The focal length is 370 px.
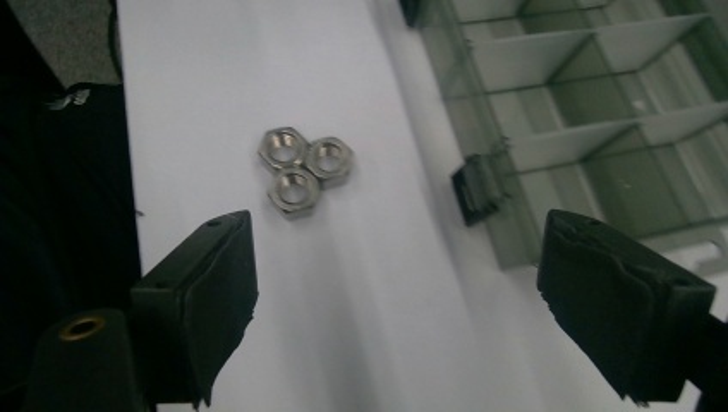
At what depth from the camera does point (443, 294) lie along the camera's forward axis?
0.561 ft

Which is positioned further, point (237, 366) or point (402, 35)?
point (402, 35)

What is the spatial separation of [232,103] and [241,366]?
0.12m

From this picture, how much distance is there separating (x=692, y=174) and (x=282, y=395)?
240 mm

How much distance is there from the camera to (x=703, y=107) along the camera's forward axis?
165mm

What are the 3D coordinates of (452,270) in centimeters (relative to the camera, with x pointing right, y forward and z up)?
(4.2, 17.5, -3.0)

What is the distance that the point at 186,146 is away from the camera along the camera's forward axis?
7.07 inches

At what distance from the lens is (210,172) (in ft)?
0.58

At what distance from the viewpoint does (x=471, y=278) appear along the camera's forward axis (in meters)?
0.17

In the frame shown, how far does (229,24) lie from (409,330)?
184 mm

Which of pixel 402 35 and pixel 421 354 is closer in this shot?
pixel 421 354

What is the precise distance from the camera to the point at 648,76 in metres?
0.22

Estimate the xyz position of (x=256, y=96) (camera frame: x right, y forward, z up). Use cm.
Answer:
(-5.5, 19.1, 5.6)

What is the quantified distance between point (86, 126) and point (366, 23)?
0.596ft

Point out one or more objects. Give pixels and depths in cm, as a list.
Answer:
- box (593,110): 18.3 cm
- nuts (304,170): 17.7 cm

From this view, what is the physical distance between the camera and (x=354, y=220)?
177 mm

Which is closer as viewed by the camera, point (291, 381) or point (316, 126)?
point (291, 381)

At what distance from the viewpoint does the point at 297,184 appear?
0.586 feet
